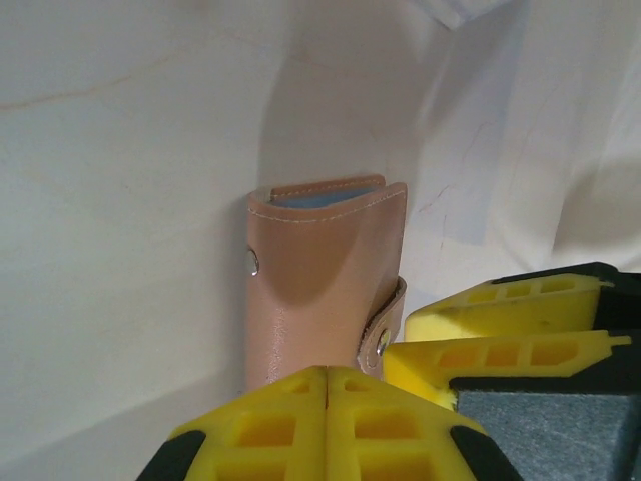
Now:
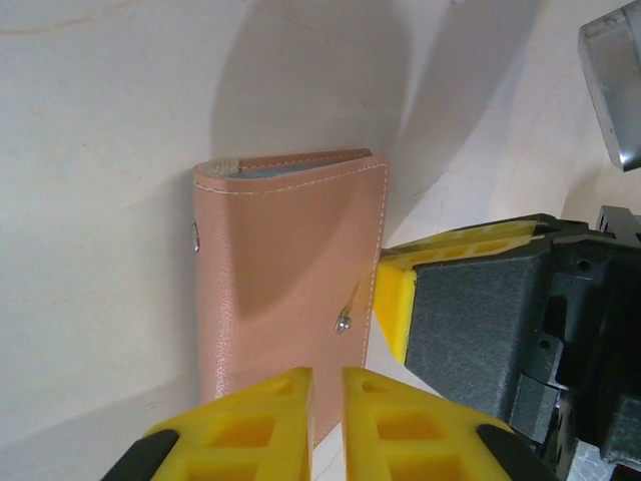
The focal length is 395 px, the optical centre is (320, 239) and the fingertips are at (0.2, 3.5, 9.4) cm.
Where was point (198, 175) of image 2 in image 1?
[252, 204]
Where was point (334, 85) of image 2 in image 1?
[347, 117]
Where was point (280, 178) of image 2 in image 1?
[325, 209]
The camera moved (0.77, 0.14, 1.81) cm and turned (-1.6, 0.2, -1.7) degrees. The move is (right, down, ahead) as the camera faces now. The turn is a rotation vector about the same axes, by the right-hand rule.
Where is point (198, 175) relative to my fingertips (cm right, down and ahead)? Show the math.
In image 1: (252, 204)
Lens distortion: small
Corrected for the turn = (252, 204) rotated by (1.6, -0.2, 1.7) degrees = (252, 191)
Shift in x = 252 - 198 = 54 px
Pixels from centre = 252 - 320 = -68 px
Depth = (focal length · move right - pixels from centre · move ahead) / shift = (395 · 0.77 - (-68) · 1.81) / 54 = (304.15 - (-123.08)) / 54 = 427.23 / 54 = 7.9 cm
Right of the camera = (x - centre x) · depth / focal length = (198 - 320) · 7.9 / 395 = -2.4 cm
Down from the camera = (y - centre y) · depth / focal length = (175 - 239) · 7.9 / 395 = -1.3 cm
From the fingertips = (right, down, depth) - fingertips = (-2.4, -1.3, 7.9) - (0.2, 3.5, 9.4) = (-2.6, -4.8, -1.5) cm
If I closed now, would that point be between the fingertips? no
